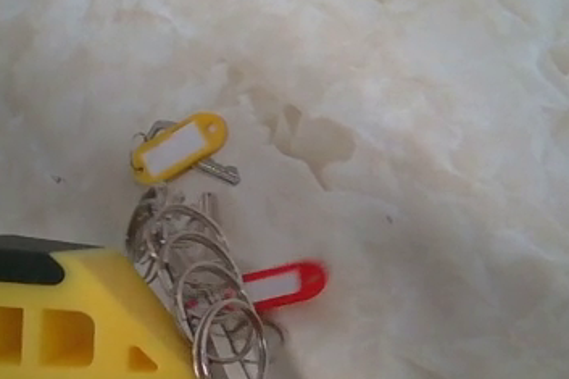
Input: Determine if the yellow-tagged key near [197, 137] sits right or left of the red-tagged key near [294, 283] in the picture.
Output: Left
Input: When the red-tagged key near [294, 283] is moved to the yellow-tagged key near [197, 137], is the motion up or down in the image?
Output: Up
